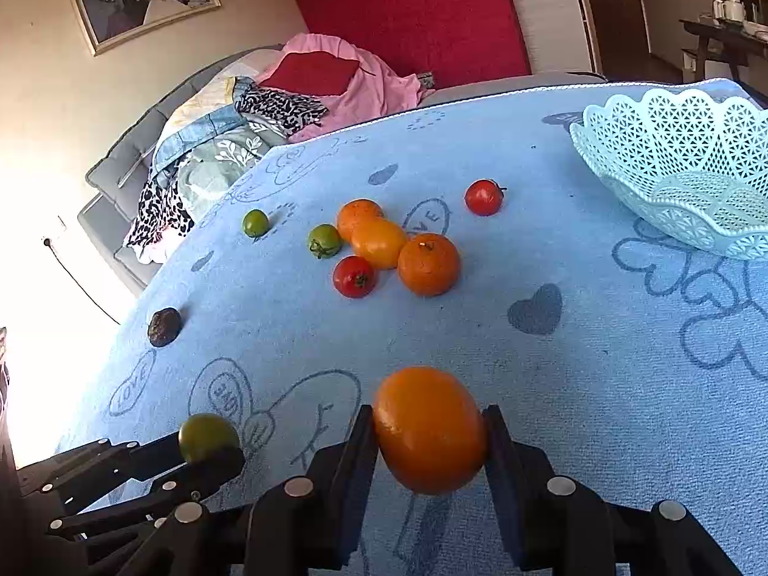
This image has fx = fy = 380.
Query: If a robot asked for the item further left, in the camera's view, chose wrongly, which did it take, the green tomato at [203, 434] or the orange tomato at [378, 239]?
a: the green tomato b: the orange tomato
Result: b: the orange tomato
Query: If a bug swapped left and right in a detector, which object would it wrongly call the left one, the orange fruit at [429, 423] or the green tomato at [203, 434]?
a: the green tomato b: the orange fruit
Result: b: the orange fruit
